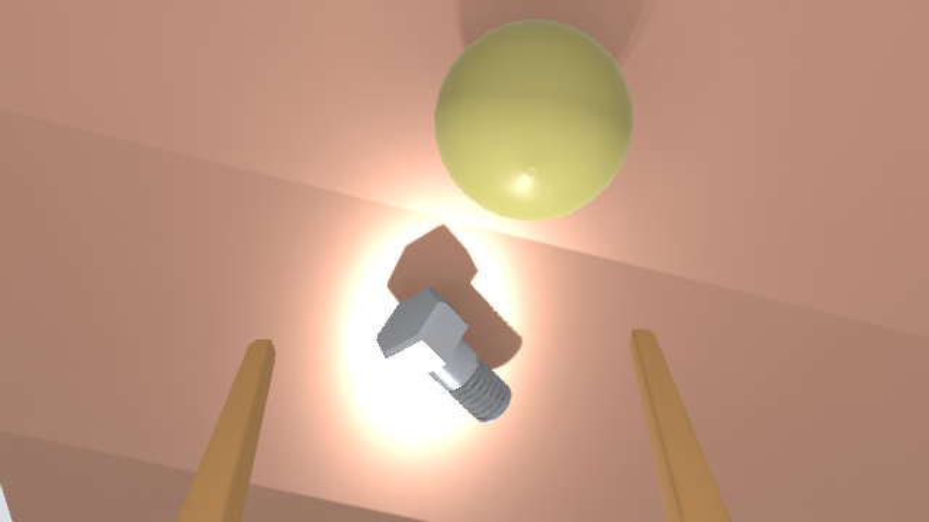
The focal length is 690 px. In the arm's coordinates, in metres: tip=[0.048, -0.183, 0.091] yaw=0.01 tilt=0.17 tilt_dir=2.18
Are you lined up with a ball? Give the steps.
Ball: pixel (533, 119)
Spot straight below the gripper: (483, 122)
Error right in the image ≈ 0.013 m
Error up in the image ≈ 0.002 m
Image right, in the arm's axes = (cos(yaw), sin(yaw)) = (cos(0.01), sin(0.01)) = (1.000, 0.010)
Image up, in the arm's axes = (-sin(yaw), cos(yaw)) = (-0.010, 1.000)
Move = error right * image right + error up * image up = 0.013 * (1.000, 0.010) + 0.002 * (-0.010, 1.000) = (0.013, 0.002) m
Goal = tip + move = (0.048, -0.183) + (0.013, 0.002) = (0.061, -0.181) m
Length of the move = sqrt(0.013^2 + 0.002^2) = 0.013 m
Lined up (within 0.02 m)? 0.013 < 0.02, so yes
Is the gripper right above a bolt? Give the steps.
Bolt: pixel (442, 353)
Spot straight below the gripper: (483, 122)
Error right in the image ≈ -0.018 m
Error up in the image ≈ -0.105 m
Image right, in the arm's axes = (cos(yaw), sin(yaw)) = (cos(0.01), sin(0.01)) = (1.000, 0.010)
Image up, in the arm's axes = (-sin(yaw), cos(yaw)) = (-0.010, 1.000)
Move = error right * image right + error up * image up = -0.018 * (1.000, 0.010) + (-0.105) * (-0.010, 1.000) = (-0.017, -0.105) m
Goal = tip + move = (0.048, -0.183) + (-0.017, -0.105) = (0.031, -0.288) m
Length of the move = sqrt((-0.017)^2 + (-0.105)^2) = 0.106 m
Lined up (within 0.02 m)? 0.106 >= 0.02, so no
